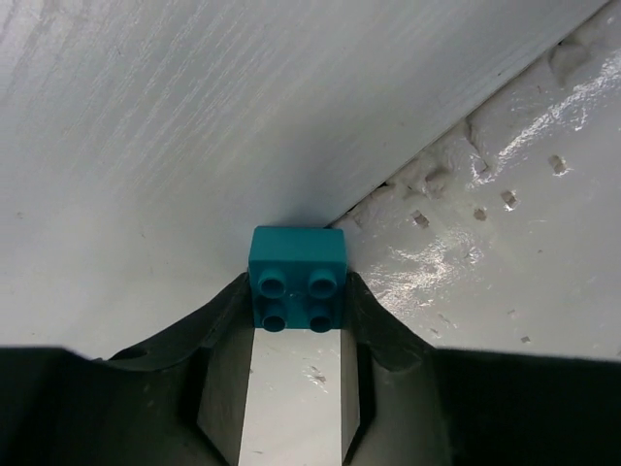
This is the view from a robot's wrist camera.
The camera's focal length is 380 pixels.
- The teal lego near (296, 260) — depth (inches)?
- 4.8 in
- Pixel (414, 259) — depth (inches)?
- 5.9 in
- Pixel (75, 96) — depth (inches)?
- 4.1 in
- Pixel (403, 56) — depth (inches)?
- 4.1 in
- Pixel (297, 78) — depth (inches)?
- 4.1 in
